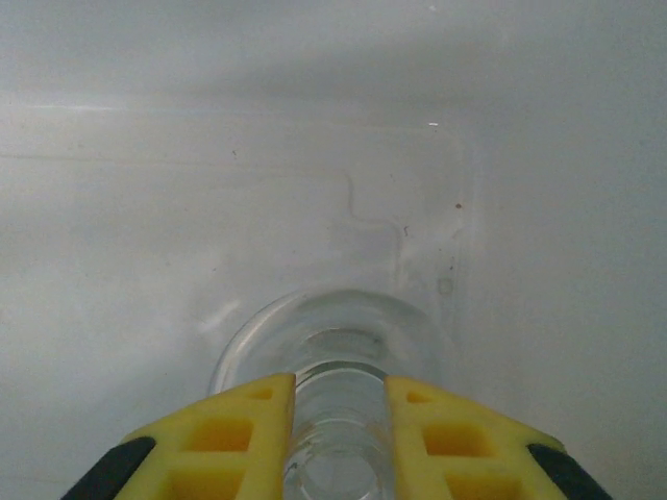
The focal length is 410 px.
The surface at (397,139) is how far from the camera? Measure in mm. Roughly 162 mm from the viewpoint.
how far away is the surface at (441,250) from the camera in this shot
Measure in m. The depth is 0.160 m.
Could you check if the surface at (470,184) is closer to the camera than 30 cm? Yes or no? Yes
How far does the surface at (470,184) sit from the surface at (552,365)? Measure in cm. They're about 7.9 cm apart.
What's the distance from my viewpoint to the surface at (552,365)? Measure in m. 0.159 m or so.
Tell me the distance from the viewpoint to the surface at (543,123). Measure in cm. Roughly 15.9 cm.
